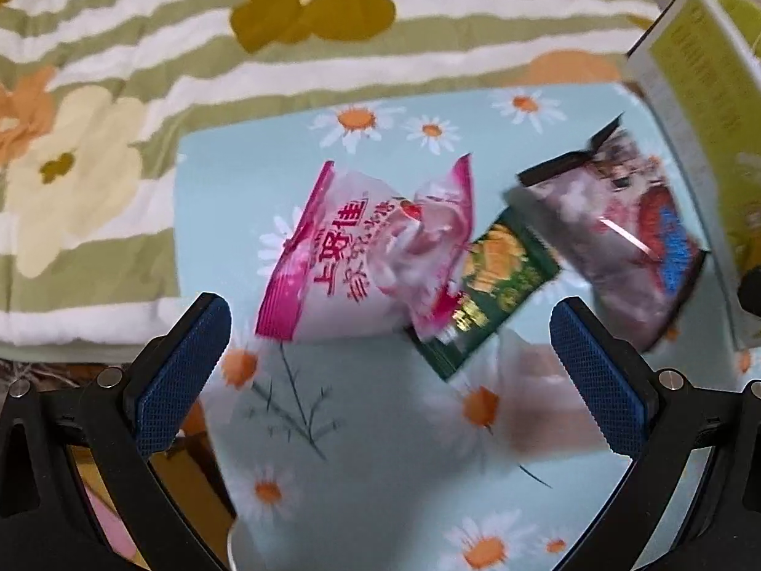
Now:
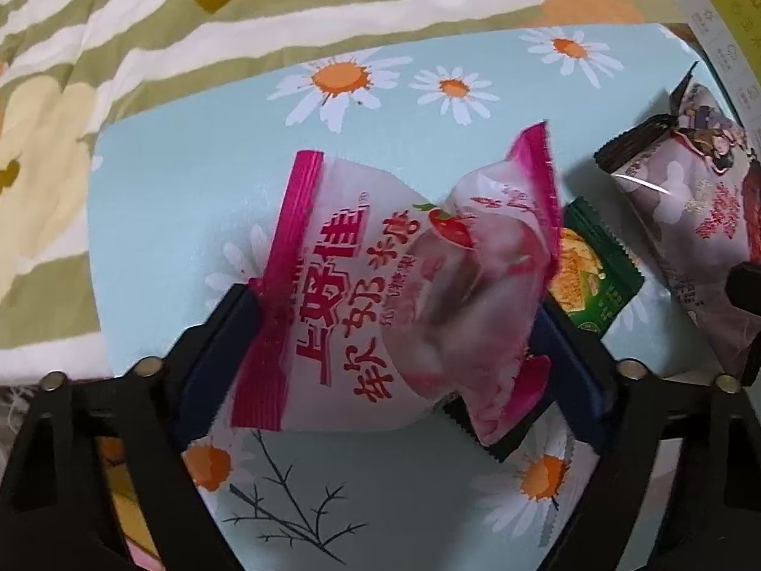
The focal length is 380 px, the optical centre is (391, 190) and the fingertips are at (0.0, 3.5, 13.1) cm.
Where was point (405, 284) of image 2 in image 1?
[382, 237]
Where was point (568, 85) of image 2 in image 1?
[515, 131]
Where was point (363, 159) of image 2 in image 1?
[368, 171]
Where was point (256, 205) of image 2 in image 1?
[296, 194]
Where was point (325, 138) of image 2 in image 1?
[345, 157]
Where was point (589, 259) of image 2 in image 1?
[514, 246]
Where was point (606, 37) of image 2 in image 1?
[559, 95]
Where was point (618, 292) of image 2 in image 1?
[537, 272]
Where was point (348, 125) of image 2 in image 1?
[360, 150]
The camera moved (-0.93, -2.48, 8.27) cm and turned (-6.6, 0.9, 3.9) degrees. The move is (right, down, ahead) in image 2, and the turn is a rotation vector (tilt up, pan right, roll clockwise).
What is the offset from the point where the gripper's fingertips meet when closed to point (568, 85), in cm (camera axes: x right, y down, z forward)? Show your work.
In image 1: (515, 131)
Lens distortion: too large to triangulate
Depth by eye ≈ 17.7 cm
Right of the camera ≈ 9.2 cm
Down from the camera ≈ -5.5 cm
Offset = (right, down, depth) - fingertips = (9.2, -5.5, 17.7) - (0.0, 3.5, 13.1) = (9.2, -9.0, 4.6) cm
Between the fingers? no
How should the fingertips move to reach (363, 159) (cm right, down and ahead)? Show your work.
In image 1: (368, 171)
Lens distortion: small
Corrected for the turn = (368, 171) rotated by (6.6, -0.9, -3.9) degrees = (359, 129)
Shift in y = 129 - 159 = -30 px
Pixels from centre = 129 - 190 = -61 px
Depth = (focal length · move down - pixels from centre · move ahead) / shift = (380 · (-2.48) - (-61) · 8.27) / (-30) = (-942.4 - (-504.47)) / (-30) = -437.93 / (-30) = 14.6 cm
Right of the camera = (x - centre x) · depth / focal length = (363 - 391) · 14.6 / 380 = -1.1 cm
Down from the camera = (y - centre y) · depth / focal length = (159 - 190) · 14.6 / 380 = -1.2 cm
Offset = (right, down, depth) - fingertips = (-1.1, -1.2, 14.6) - (0.0, 3.5, 13.1) = (-1.1, -4.7, 1.5) cm
Between the fingers? no
